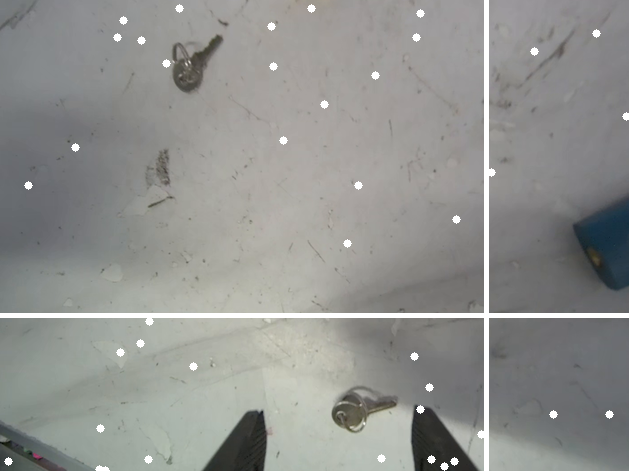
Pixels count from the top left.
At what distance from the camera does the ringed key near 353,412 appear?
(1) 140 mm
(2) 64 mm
(1) 140 mm
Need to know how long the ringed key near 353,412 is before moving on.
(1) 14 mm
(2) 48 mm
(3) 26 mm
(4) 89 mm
(3) 26 mm
